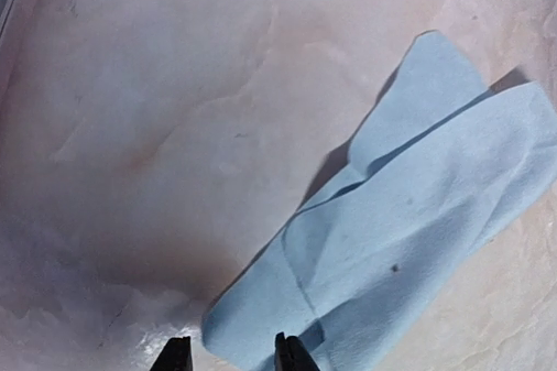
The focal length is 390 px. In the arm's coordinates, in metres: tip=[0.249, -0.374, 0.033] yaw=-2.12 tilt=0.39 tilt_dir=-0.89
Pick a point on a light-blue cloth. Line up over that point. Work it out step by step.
Light-blue cloth: pixel (451, 159)
Where the gripper would land: (223, 314)
Offset right in the image ≈ 0.083 m
Offset up in the image ≈ 0.047 m
Image right, in the arm's axes = (cos(yaw), sin(yaw)) = (cos(-2.12), sin(-2.12)) = (-0.522, -0.853)
Image up, in the arm's axes = (-sin(yaw), cos(yaw)) = (0.853, -0.522)
Move = offset right × image right + offset up × image up = 0.083 × (-0.522, -0.853) + 0.047 × (0.853, -0.522) = (-0.003, -0.095) m
Target = tip + move = (0.249, -0.374) + (-0.003, -0.095) = (0.246, -0.469) m
Length of the move = √((-0.003)² + (-0.095)²) = 0.095 m
Lined up before the move (within 0.02 m)? 0.095 ≥ 0.02, so no
